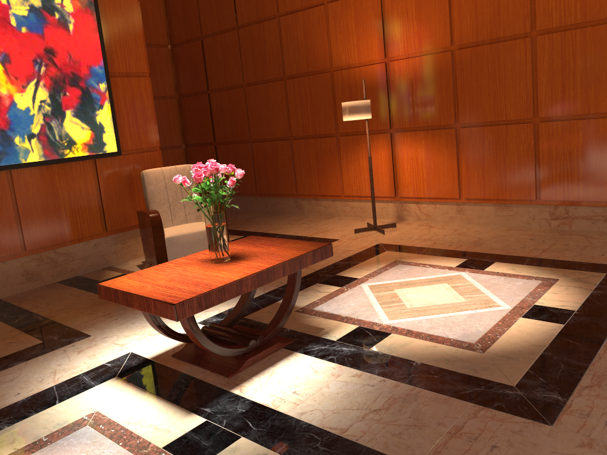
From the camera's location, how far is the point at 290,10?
6.75 metres

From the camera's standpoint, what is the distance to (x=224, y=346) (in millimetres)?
2851

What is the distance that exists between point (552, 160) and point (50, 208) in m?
4.78

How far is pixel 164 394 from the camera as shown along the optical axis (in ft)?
8.73

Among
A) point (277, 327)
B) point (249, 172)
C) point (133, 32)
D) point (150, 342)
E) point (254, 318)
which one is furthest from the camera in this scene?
point (249, 172)

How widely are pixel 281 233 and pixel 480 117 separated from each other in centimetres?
256

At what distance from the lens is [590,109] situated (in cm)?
471

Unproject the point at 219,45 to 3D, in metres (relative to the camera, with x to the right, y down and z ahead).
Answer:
(-1.24, -2.37, 7.72)

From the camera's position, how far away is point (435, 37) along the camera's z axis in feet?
18.2

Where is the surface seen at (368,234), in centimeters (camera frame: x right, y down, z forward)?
(70, 31, 570)

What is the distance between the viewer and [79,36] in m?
5.05

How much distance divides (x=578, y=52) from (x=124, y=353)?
4.46 m

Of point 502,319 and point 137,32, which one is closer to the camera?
point 502,319

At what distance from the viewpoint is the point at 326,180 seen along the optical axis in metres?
6.87

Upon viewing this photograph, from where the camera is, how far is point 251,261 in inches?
118

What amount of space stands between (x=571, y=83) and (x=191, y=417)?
4312 mm

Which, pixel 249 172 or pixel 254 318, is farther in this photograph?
pixel 249 172

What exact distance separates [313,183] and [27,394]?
4.70 meters

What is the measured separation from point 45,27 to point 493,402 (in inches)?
188

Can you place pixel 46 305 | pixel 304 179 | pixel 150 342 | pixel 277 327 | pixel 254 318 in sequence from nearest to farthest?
1. pixel 277 327
2. pixel 150 342
3. pixel 254 318
4. pixel 46 305
5. pixel 304 179

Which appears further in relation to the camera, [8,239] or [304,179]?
[304,179]

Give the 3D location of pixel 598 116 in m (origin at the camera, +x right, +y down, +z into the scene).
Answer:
(2.64, -0.81, 4.69)

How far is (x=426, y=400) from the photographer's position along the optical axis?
7.75 ft
